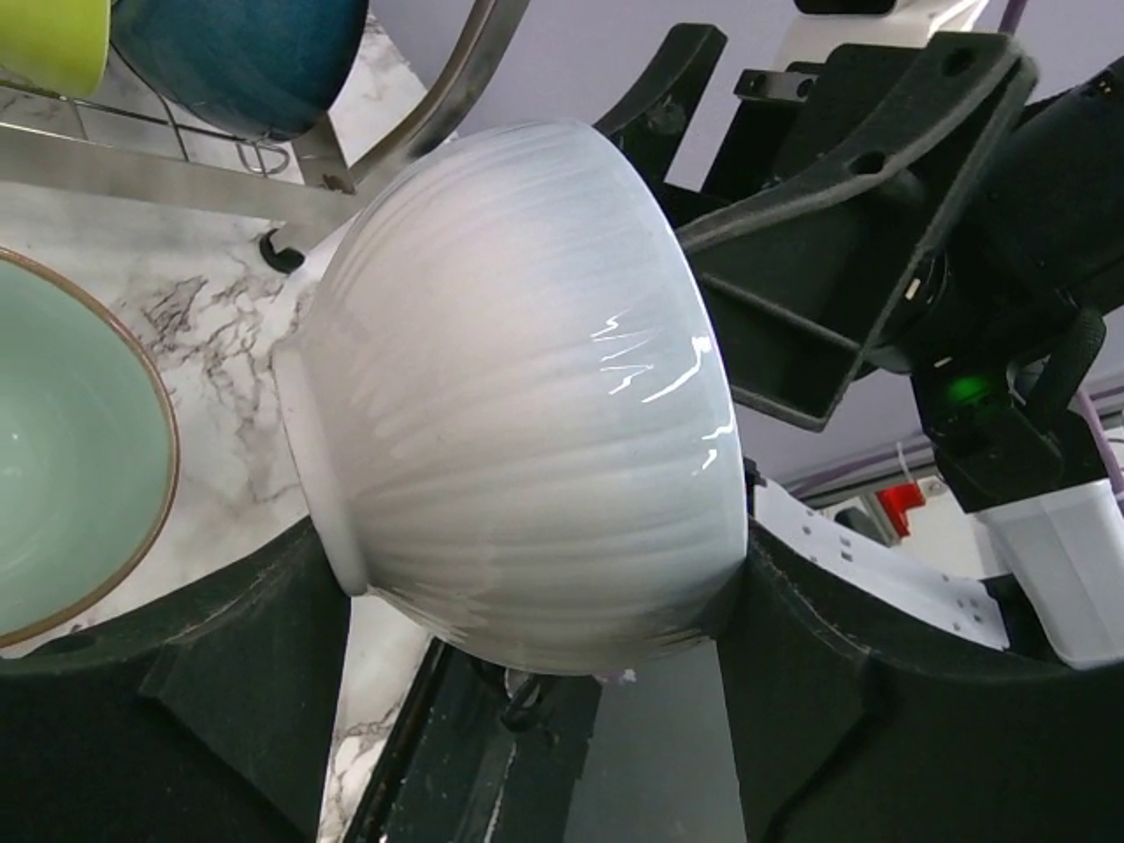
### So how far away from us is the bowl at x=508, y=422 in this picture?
Estimated at 9.8 cm.

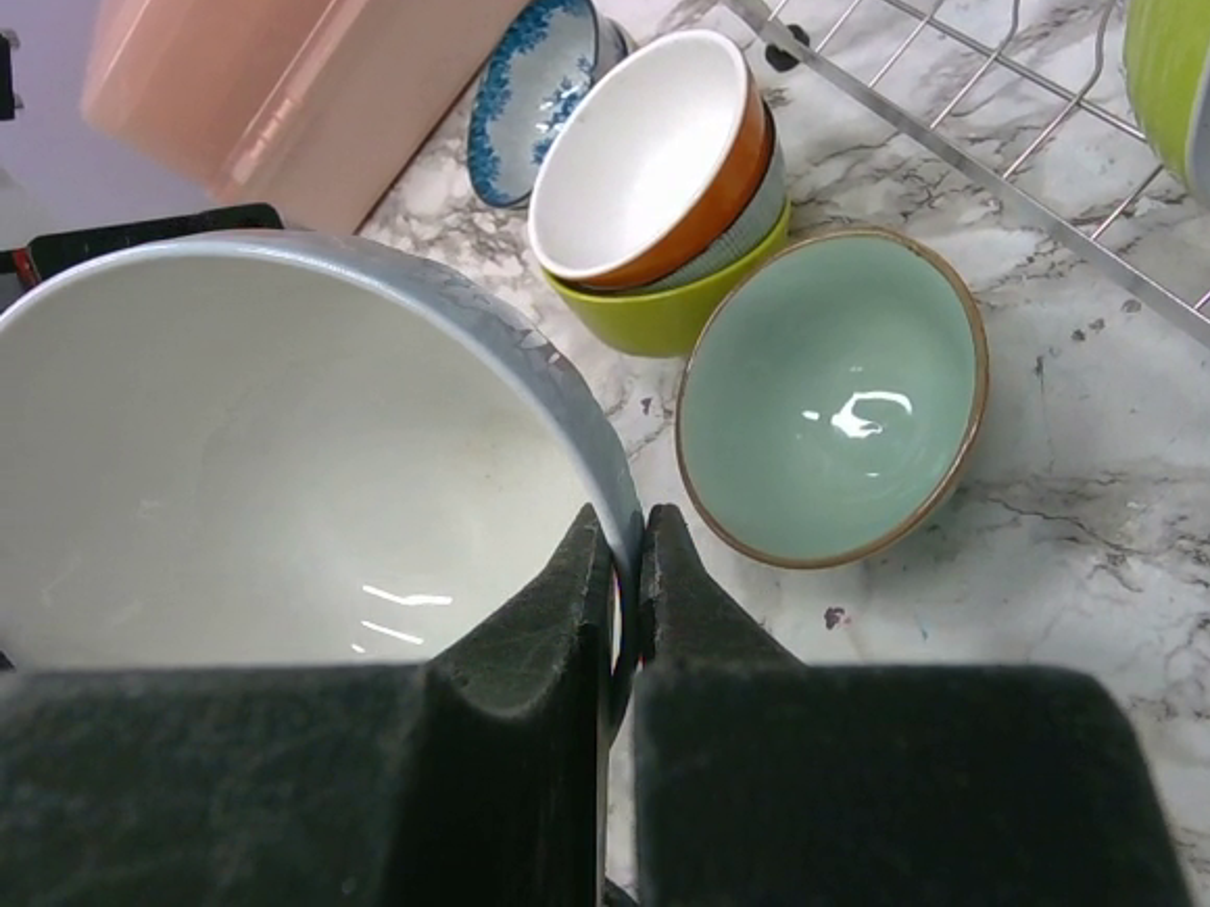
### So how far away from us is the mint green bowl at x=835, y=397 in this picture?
Estimated at 33.7 cm.

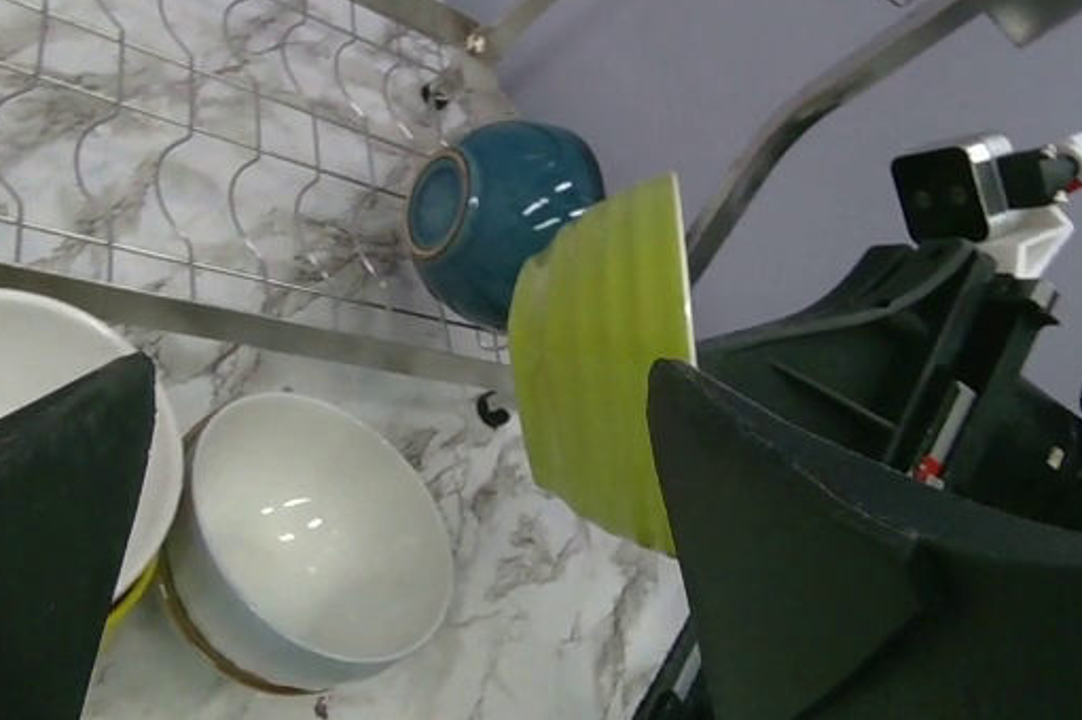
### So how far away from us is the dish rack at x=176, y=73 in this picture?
Estimated at 50.5 cm.

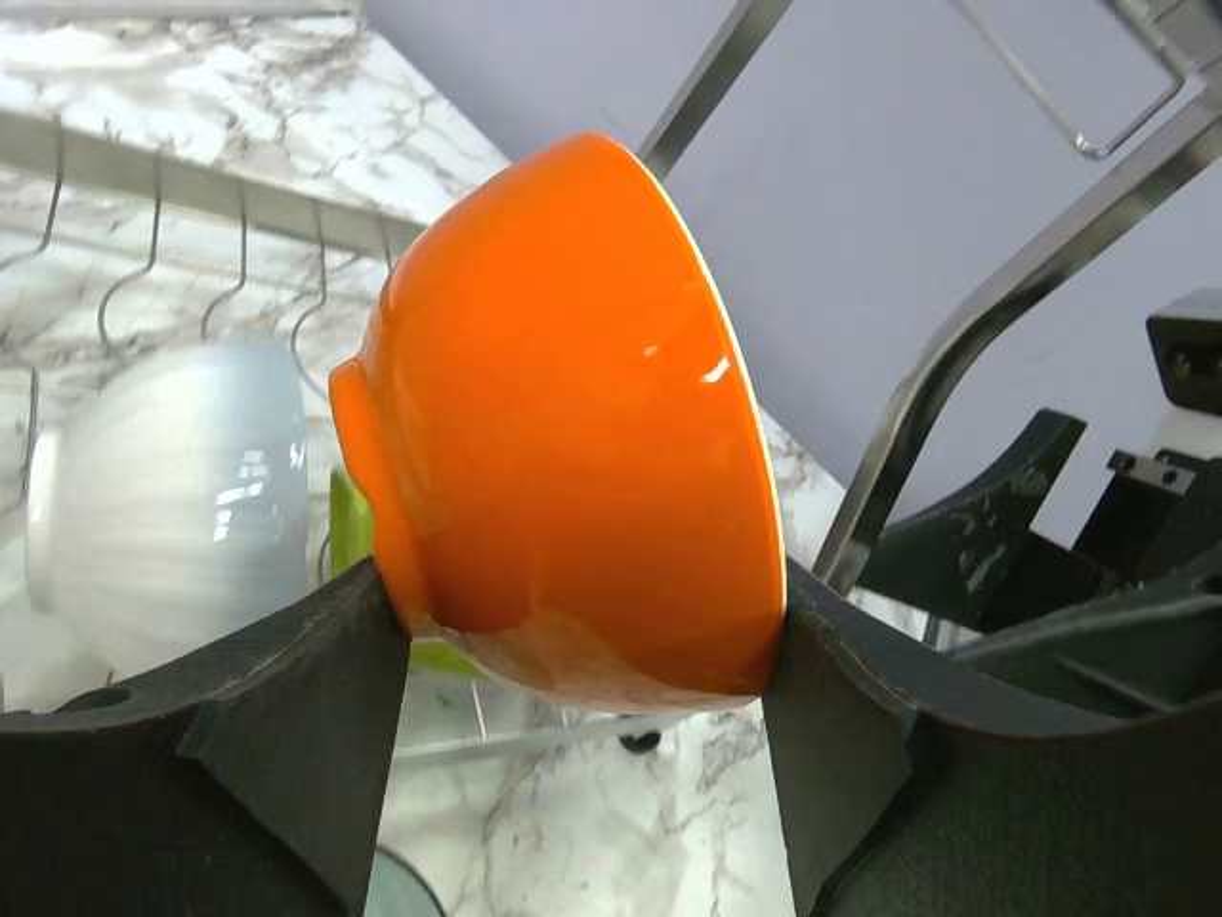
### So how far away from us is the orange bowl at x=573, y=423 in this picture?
Estimated at 10.4 cm.

